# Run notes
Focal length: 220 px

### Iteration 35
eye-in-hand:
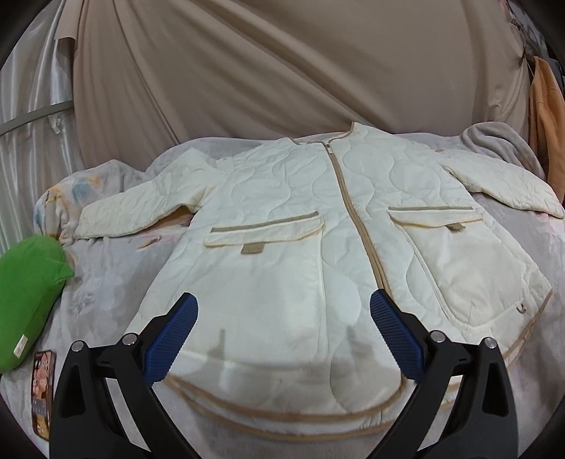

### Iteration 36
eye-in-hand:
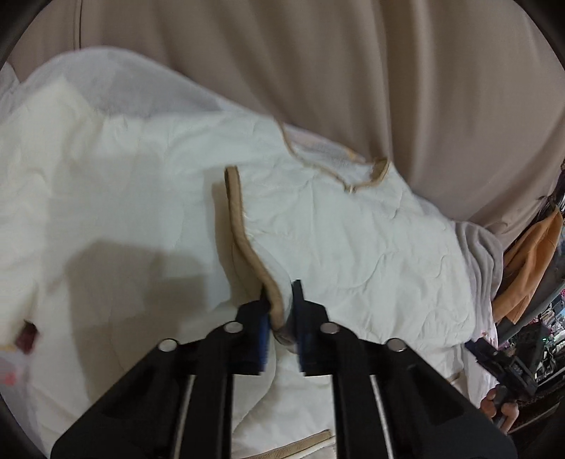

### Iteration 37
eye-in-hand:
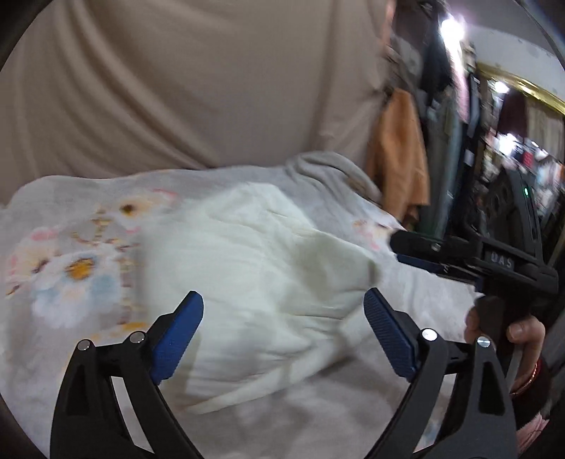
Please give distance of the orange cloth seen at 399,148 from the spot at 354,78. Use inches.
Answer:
13 inches.
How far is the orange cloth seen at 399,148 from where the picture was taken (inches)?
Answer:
27 inches.
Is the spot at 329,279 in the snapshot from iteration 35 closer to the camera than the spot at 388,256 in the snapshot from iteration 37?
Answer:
Yes.
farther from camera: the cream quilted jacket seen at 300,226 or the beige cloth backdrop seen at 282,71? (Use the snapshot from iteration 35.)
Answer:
The beige cloth backdrop.
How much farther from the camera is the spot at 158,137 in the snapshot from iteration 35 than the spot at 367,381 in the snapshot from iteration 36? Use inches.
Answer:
21 inches.
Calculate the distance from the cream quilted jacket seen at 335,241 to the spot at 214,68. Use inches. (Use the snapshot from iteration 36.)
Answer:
10 inches.
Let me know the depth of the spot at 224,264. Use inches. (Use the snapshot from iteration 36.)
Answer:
6 inches.
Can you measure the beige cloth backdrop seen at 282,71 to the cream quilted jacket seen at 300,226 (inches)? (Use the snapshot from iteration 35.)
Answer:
16 inches.
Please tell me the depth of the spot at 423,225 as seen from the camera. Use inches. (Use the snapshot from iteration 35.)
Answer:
10 inches.
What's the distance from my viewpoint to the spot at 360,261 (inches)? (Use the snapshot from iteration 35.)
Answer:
9 inches.
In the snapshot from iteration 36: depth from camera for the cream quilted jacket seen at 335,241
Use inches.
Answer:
9 inches.
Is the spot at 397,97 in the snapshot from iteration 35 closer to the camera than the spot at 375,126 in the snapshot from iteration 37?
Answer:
Yes.
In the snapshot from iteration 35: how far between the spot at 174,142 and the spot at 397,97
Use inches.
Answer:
27 inches.
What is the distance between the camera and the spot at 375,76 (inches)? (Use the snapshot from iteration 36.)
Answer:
8 inches.
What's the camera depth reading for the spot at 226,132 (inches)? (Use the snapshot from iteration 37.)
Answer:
24 inches.
